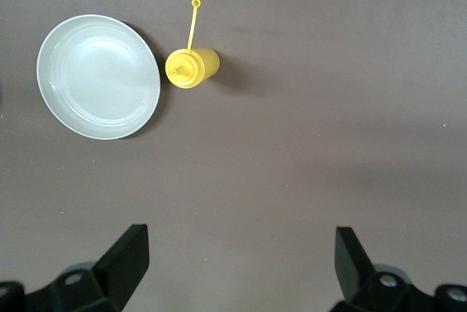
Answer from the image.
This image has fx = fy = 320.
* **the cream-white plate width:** 19.8 centimeters
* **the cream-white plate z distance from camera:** 52.2 centimeters
